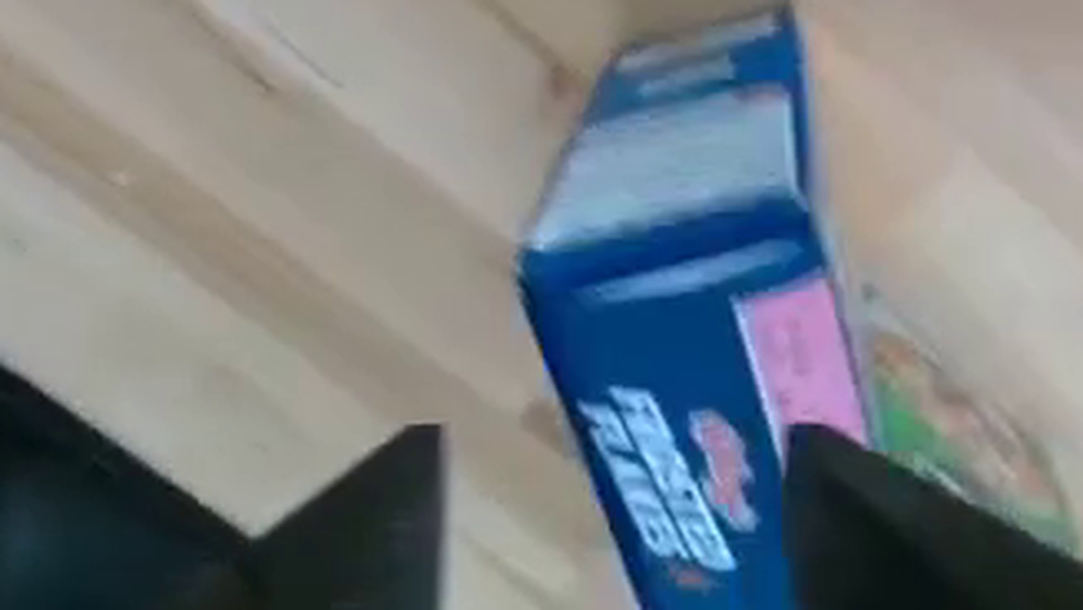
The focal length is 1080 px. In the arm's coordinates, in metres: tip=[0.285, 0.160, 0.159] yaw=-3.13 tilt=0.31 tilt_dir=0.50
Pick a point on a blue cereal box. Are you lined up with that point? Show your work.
Blue cereal box: pixel (680, 273)
Going straight down, the gripper lands at: (696, 313)
Gap right in the image ≈ -0.002 m
Gap up in the image ≈ 0.004 m
Image right, in the arm's axes = (cos(yaw), sin(yaw)) = (cos(-3.13), sin(-3.13)) = (-1.000, -0.012)
Image up, in the arm's axes = (-sin(yaw), cos(yaw)) = (0.012, -1.000)
Move = gap right × image right + gap up × image up = -0.002 × (-1.000, -0.012) + 0.004 × (0.012, -1.000) = (0.002, -0.004) m
New position = tip + move = (0.285, 0.160) + (0.002, -0.004) = (0.287, 0.156) m
Length of the move = √(0.002² + (-0.004)²) = 0.004 m
Lined up (within 0.02 m)? 0.004 < 0.02, so yes
